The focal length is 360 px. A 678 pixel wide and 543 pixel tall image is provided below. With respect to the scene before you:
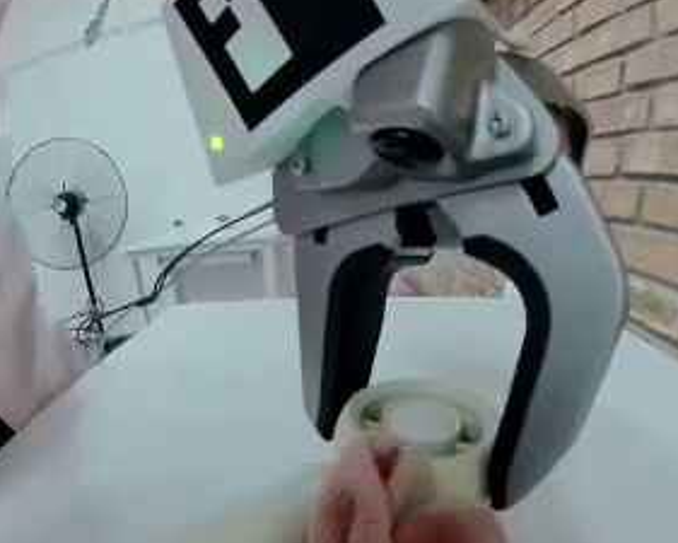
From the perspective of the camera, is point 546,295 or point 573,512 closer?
point 546,295

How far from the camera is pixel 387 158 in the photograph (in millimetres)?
100

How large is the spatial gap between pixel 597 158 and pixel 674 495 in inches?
19.34

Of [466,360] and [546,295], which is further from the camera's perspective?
[466,360]

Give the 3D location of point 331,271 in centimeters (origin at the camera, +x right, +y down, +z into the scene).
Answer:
(-0.3, 0.0, 14.2)

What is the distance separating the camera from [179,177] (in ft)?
7.056

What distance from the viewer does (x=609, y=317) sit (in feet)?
0.272

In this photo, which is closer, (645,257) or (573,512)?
(573,512)

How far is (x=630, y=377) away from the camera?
0.267 meters

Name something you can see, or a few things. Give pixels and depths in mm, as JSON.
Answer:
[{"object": "pink cloth", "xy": [377, 529], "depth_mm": 83}]

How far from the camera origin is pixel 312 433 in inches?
7.72

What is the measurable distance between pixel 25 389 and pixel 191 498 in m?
0.198

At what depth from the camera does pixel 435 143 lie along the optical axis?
0.088m

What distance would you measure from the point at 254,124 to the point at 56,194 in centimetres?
258.5

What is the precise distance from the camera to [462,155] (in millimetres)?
91

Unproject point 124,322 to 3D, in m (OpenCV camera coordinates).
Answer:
(-1.364, 0.251, 2.141)

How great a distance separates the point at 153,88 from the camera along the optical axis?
206.9cm

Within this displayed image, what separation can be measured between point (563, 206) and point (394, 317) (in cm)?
32.5
